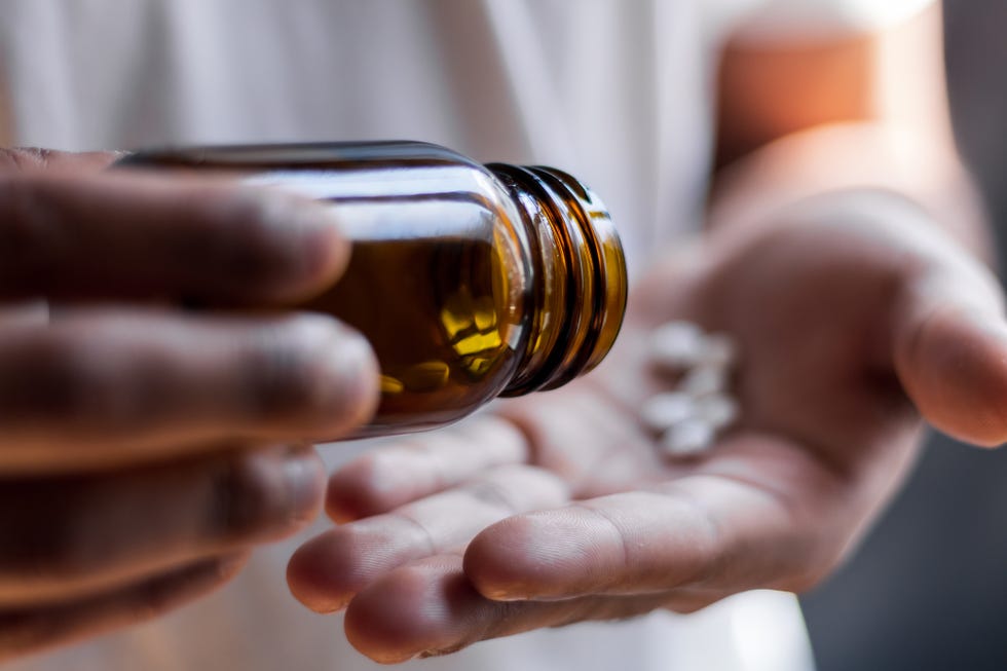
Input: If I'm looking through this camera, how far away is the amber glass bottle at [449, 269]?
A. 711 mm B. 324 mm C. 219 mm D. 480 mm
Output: C
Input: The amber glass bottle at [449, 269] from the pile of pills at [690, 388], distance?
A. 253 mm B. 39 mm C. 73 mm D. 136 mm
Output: D
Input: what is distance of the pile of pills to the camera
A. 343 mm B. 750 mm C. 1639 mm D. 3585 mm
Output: A
